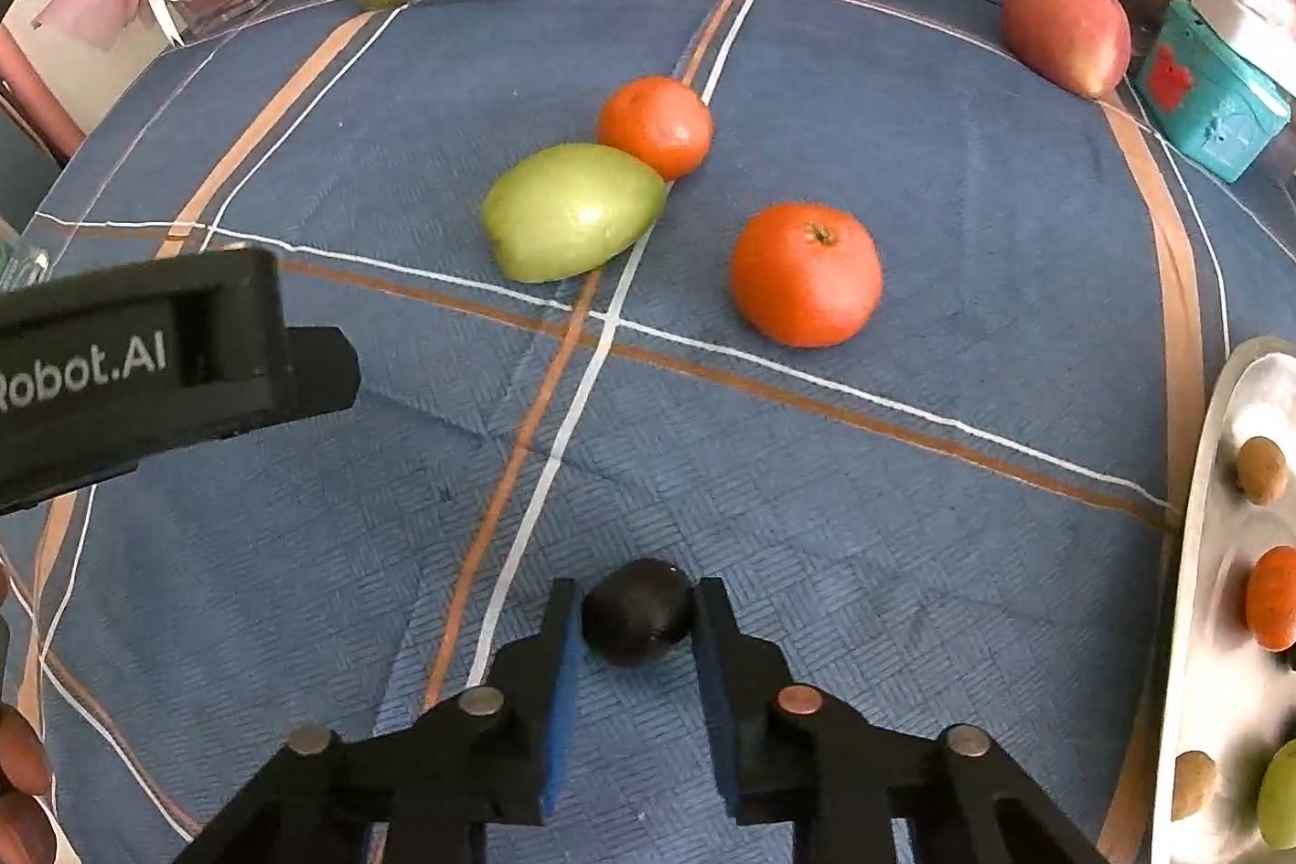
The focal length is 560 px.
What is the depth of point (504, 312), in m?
0.158
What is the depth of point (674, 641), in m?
0.114
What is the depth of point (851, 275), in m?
0.122
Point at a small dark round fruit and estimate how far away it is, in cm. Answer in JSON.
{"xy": [641, 608], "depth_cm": 11.2}
